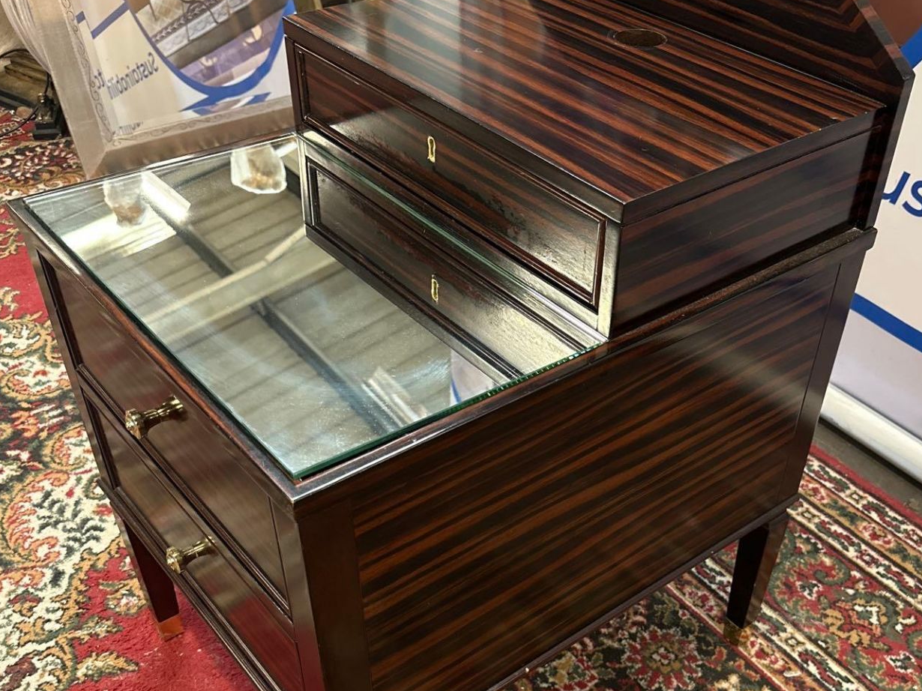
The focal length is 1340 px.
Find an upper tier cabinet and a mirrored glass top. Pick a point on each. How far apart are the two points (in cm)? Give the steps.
Upper tier cabinet: at (606, 112), depth ~ 109.6 cm
Mirrored glass top: at (269, 306), depth ~ 109.4 cm
Difference across the image ~ 31.8 cm
Depth difference = 109.6 - 109.4 = 0.2 cm
Total distance = sqrt(difference across the image**2 + depth difference**2) = sqrt(31.8**2 + 0.2**2) = 31.8 cm
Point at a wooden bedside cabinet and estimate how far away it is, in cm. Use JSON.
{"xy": [480, 320], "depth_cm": 109.0}
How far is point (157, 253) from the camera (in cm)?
114.4
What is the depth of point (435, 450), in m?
0.978
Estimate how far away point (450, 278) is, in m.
1.130
